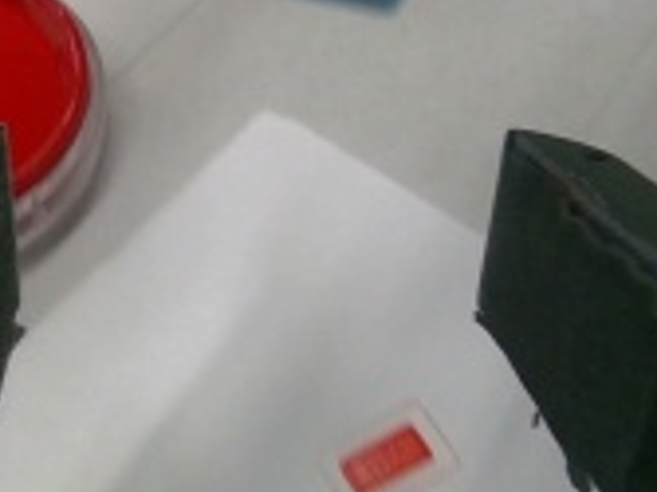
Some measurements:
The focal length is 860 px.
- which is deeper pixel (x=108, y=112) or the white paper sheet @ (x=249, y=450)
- Pixel (x=108, y=112).
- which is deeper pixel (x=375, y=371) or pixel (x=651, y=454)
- Pixel (x=375, y=371).
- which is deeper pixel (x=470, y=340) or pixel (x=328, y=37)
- Pixel (x=328, y=37).
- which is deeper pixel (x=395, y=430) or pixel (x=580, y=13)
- Pixel (x=580, y=13).
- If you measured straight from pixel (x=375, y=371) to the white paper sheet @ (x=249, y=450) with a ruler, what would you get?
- ~28 mm.
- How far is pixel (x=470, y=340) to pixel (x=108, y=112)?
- ~90 mm.
